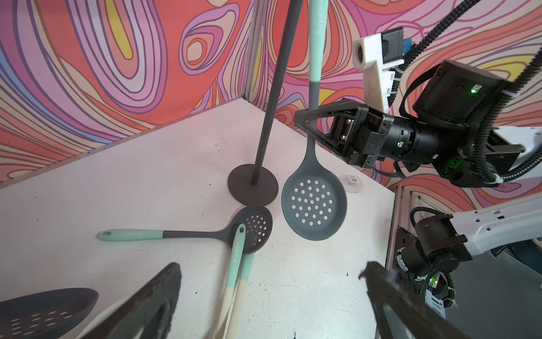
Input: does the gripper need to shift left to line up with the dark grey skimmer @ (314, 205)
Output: No.
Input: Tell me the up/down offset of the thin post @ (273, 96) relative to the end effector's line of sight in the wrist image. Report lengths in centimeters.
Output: Up by 3.8 centimeters.
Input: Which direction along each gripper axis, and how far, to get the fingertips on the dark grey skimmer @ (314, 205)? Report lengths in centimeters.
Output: Right by 6.4 centimeters; down by 9.3 centimeters; forward by 17.2 centimeters.
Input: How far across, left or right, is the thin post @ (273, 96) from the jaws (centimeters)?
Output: Right by 0.3 centimeters.
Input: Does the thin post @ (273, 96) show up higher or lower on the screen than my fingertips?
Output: Higher.
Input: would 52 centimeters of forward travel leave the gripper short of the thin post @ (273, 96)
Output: No.
